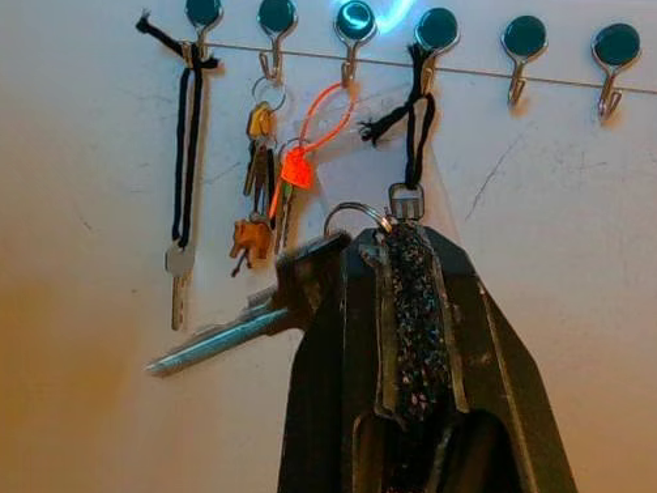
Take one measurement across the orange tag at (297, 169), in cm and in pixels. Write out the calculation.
Actual span: about 1.8 cm
Opposite edges: (297, 147), (297, 186)
Span in the image = 186 - 147 = 39 px
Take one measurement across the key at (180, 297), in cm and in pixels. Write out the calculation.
Actual span: about 4.5 cm
Opposite edges: (180, 249), (180, 327)
Span in the image = 327 - 249 = 78 px
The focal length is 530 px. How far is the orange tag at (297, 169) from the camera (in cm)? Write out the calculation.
Distance from the camera = focal length * actual span / span in the image = 530 * 1.8 / 39 = 24.5 cm
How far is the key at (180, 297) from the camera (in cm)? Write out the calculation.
Distance from the camera = focal length * actual span / span in the image = 530 * 4.5 / 78 = 30.6 cm
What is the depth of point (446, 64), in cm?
25.4
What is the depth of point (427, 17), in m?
0.251
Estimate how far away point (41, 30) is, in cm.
30.2
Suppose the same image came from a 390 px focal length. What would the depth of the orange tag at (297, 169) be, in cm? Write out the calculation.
Distance from the camera = focal length * actual span / span in the image = 390 * 1.8 / 39 = 18.0 cm
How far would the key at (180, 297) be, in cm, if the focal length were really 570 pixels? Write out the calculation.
Distance from the camera = focal length * actual span / span in the image = 570 * 4.5 / 78 = 32.9 cm
